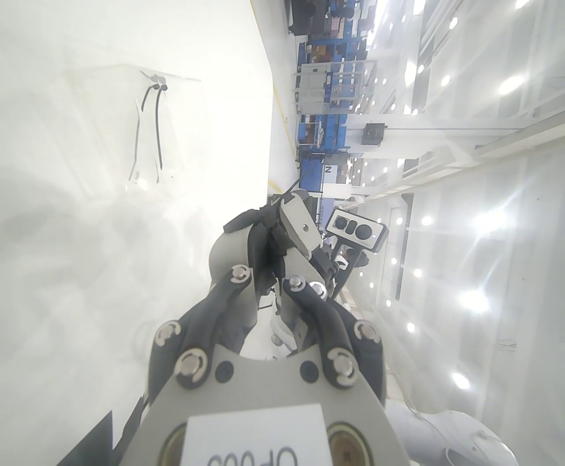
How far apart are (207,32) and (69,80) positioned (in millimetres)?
231

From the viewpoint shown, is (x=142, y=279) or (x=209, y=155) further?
(x=209, y=155)

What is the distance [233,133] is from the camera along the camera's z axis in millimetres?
382

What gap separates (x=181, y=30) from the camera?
0.727ft

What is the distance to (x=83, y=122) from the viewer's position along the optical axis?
13.8 cm

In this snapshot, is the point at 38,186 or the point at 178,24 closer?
the point at 38,186

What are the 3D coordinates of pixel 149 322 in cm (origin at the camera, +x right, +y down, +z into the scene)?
(-13.3, 9.9, 21.4)

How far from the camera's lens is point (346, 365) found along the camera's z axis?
0.058 m

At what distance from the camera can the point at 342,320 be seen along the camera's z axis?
76mm

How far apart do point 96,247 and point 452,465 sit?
0.661 metres

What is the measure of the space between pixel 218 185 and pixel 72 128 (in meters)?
0.213

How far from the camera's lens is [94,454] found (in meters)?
0.166

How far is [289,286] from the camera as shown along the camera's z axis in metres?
0.088

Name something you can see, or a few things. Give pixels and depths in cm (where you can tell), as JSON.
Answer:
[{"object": "clear tray", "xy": [101, 132]}, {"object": "white table", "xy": [212, 87], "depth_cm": 29.6}, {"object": "zip tie", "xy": [286, 191]}]

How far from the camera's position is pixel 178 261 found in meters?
0.254

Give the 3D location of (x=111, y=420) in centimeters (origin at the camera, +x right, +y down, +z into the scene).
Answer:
(-14.6, 17.2, 17.9)

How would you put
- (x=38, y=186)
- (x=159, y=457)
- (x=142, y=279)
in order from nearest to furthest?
(x=159, y=457)
(x=38, y=186)
(x=142, y=279)

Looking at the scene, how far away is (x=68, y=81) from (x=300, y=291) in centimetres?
19.5
